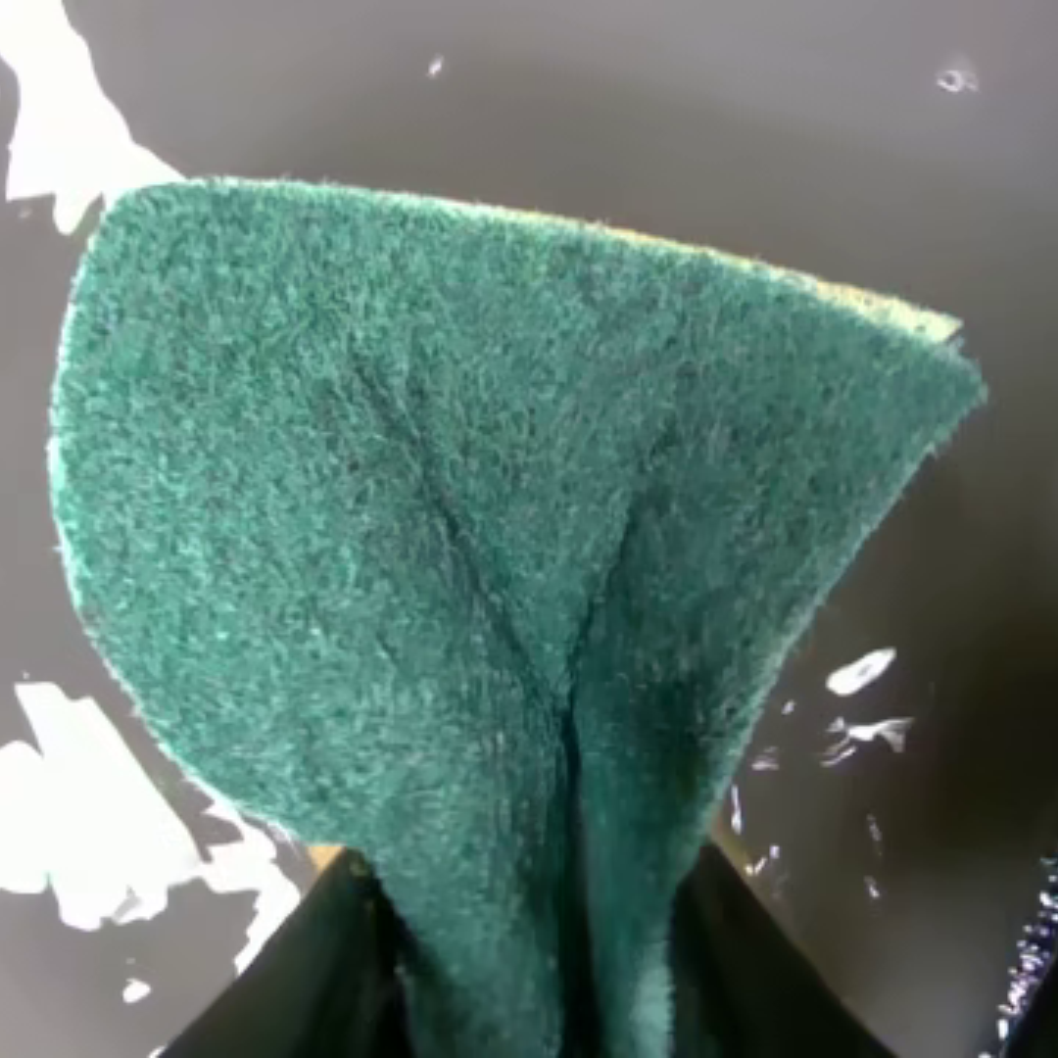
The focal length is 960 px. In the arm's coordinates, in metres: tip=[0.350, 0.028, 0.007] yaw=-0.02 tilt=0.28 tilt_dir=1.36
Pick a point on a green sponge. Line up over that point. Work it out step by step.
Green sponge: pixel (486, 454)
Where the gripper would land: (526, 867)
Offset right in the picture ≈ -0.004 m
Offset up in the picture ≈ 0.042 m
Picture right, in the arm's axes = (cos(yaw), sin(yaw)) = (cos(-0.02), sin(-0.02)) = (1.000, -0.020)
Picture up, in the arm's axes = (-sin(yaw), cos(yaw)) = (0.020, 1.000)
Move = offset right × picture right + offset up × picture up = -0.004 × (1.000, -0.020) + 0.042 × (0.020, 1.000) = (-0.003, 0.042) m
Goal = tip + move = (0.350, 0.028) + (-0.003, 0.042) = (0.347, 0.070) m
Distance to move = √((-0.003)² + 0.042²) = 0.042 m
Already lined up (within 0.02 m)? 0.042 ≥ 0.02, so no
